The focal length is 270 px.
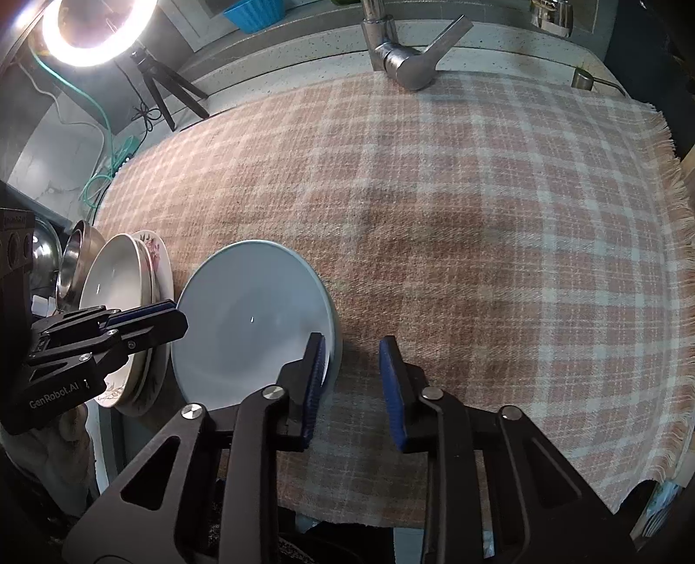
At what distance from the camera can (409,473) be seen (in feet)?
0.409

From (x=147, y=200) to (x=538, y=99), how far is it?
482 mm

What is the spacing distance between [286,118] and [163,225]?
180 mm

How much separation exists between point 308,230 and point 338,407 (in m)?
0.121

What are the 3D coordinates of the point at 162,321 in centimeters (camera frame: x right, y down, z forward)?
(-10.4, 2.6, 12.3)

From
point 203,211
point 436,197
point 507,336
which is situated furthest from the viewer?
point 203,211

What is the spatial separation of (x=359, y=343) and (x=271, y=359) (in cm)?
5.3

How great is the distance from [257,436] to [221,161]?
0.910 feet

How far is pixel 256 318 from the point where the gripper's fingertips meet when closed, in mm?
58

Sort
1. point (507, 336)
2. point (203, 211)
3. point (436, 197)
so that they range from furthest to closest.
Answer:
point (203, 211) → point (436, 197) → point (507, 336)

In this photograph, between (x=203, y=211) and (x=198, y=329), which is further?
(x=203, y=211)

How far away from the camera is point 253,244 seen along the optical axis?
133mm

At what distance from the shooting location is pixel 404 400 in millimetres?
75

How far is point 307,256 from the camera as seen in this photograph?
18.4 centimetres

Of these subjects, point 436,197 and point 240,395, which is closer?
point 240,395

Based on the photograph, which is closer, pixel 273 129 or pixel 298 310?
pixel 298 310

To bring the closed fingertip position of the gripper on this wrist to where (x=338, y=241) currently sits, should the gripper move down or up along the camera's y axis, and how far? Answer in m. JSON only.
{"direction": "up", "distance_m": 0.058}

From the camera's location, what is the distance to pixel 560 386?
0.114 metres

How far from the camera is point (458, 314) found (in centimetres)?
14.6

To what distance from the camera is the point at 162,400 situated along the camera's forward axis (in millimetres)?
182

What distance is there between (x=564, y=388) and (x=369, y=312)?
138mm

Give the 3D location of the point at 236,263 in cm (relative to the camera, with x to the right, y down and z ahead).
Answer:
(-6.2, -0.6, 13.9)

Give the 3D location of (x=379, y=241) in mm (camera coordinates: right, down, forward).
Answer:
(20, -21, 172)

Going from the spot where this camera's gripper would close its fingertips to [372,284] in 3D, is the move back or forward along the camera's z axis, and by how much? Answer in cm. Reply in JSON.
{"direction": "forward", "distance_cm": 3.6}

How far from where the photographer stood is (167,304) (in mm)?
135

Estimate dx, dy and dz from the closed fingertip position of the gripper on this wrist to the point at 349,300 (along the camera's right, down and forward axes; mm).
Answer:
(-1, -20, 37)

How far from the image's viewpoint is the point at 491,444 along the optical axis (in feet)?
0.202
